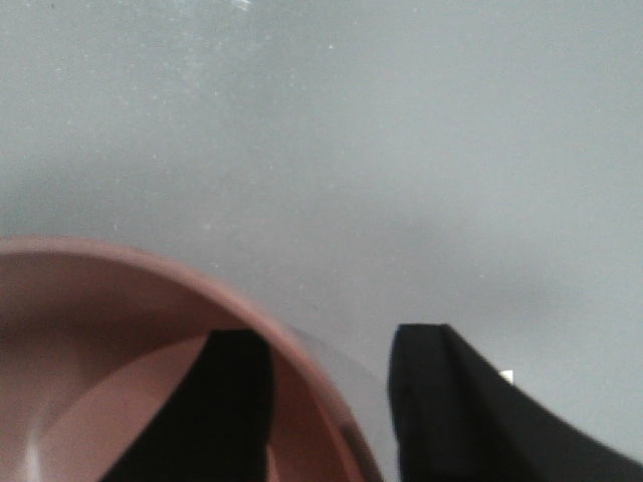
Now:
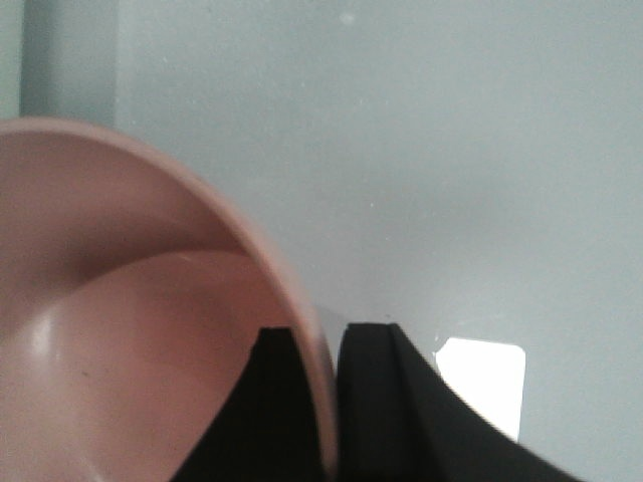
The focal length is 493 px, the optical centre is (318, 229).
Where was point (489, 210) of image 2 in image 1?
[463, 242]
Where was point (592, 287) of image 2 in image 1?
[611, 331]
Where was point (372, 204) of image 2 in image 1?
[306, 252]
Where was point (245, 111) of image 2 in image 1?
[118, 146]
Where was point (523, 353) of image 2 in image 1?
hidden
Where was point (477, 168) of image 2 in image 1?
[440, 188]
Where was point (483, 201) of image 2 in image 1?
[454, 231]
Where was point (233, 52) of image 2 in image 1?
[93, 67]
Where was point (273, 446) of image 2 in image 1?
on the gripper
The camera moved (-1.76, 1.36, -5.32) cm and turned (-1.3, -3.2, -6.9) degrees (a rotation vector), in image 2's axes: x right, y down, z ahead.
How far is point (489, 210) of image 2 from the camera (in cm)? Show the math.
In image 1: (463, 242)
Lens distortion: small
Corrected for the turn = (463, 242) rotated by (1.3, 3.2, 6.9) degrees = (491, 250)
Parallax in y = 250 − 210 = 40 px
Pixels from centre = 250 − 229 = 21 px
Depth = (focal length × move down − pixels from centre × move ahead) ÷ parallax = (493 × 1.36 − 21 × (-5.32)) ÷ 40 = (670.48 − (-111.72)) ÷ 40 = 782.2 ÷ 40 = 19.6 cm
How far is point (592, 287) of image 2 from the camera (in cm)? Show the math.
In image 1: (611, 331)
Lens distortion: small
Corrected for the turn = (611, 331) rotated by (1.3, 3.2, 6.9) degrees = (633, 360)
Parallax in y = 360 − 287 = 73 px
Pixels from centre = 360 − 229 = 131 px
Depth = (focal length × move down − pixels from centre × move ahead) ÷ parallax = (493 × 1.36 − 131 × (-5.32)) ÷ 73 = (670.48 − (-696.92)) ÷ 73 = 1367.4 ÷ 73 = 18.7 cm
